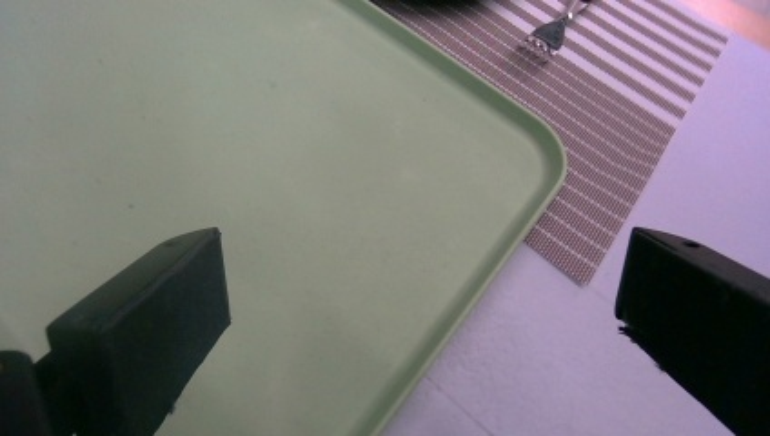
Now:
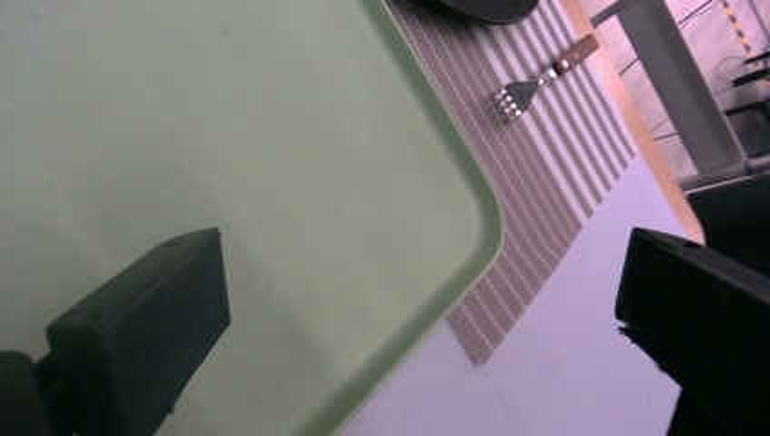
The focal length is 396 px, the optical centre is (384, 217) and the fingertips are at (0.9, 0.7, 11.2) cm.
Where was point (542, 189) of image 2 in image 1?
[607, 109]
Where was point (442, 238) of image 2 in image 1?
[502, 179]
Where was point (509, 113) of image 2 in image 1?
[543, 54]
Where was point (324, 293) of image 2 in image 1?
[400, 248]
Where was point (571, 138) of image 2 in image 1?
[628, 52]
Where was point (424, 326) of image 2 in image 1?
[501, 253]
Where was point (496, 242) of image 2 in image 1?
[560, 165]
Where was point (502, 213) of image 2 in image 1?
[556, 138]
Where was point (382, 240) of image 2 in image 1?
[442, 195]
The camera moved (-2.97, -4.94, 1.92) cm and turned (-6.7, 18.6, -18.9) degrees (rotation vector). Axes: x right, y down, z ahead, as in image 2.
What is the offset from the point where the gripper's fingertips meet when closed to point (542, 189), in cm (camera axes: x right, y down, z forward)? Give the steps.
In image 1: (607, 109)
Lens distortion: small
Corrected for the turn = (607, 109) rotated by (6.7, -18.6, 18.9) degrees = (492, 127)
Shift in y = 127 - 189 = -62 px
Pixels from centre = 127 - 217 = -90 px
Depth = (focal length × move down - pixels from centre × move ahead) / shift = (396 × (-4.94) - (-90) × 1.92) / (-62) = (-1956.24 - (-172.8)) / (-62) = -1783.44 / (-62) = 28.8 cm
Right of the camera = (x - centre x) × depth / focal length = (542 - 384) × 28.8 / 396 = 11.5 cm
Down from the camera = (y - centre y) × depth / focal length = (189 - 217) × 28.8 / 396 = -2.0 cm
Offset = (right, down, depth) - fingertips = (11.5, -2.0, 28.8) - (0.9, 0.7, 11.2) = (10.6, -2.7, 17.6) cm
Between the fingers? no
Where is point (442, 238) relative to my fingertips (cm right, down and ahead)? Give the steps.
In image 1: (502, 179)
Lens distortion: small
Corrected for the turn = (502, 179) rotated by (6.7, -18.6, 18.9) degrees = (386, 153)
Shift in y = 153 - 238 = -85 px
Pixels from centre = 153 - 217 = -64 px
Depth = (focal length × move down - pixels from centre × move ahead) / shift = (396 × (-4.94) - (-64) × 1.92) / (-85) = (-1956.24 - (-122.88)) / (-85) = -1833.36 / (-85) = 21.6 cm
Right of the camera = (x - centre x) × depth / focal length = (442 - 384) × 21.6 / 396 = 3.2 cm
Down from the camera = (y - centre y) × depth / focal length = (238 - 217) × 21.6 / 396 = 1.1 cm
Offset = (right, down, depth) - fingertips = (3.2, 1.1, 21.6) - (0.9, 0.7, 11.2) = (2.3, 0.4, 10.4) cm
Between the fingers? no
